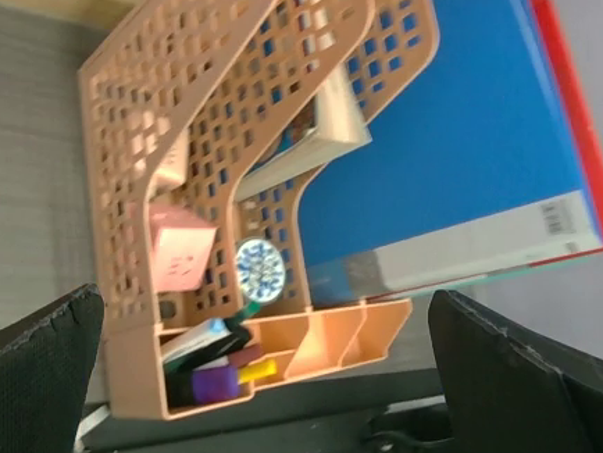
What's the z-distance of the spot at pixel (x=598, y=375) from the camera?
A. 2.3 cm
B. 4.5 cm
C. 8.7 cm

C.

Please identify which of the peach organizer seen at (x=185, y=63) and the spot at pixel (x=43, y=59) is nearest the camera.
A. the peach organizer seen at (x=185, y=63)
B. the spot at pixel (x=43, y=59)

A.

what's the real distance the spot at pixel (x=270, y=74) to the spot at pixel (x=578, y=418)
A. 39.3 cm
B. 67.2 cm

A.

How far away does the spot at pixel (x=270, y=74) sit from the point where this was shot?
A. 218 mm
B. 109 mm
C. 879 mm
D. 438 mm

D.

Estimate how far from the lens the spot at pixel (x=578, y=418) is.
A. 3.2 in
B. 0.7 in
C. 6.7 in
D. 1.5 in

A.

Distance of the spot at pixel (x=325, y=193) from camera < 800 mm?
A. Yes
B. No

A.

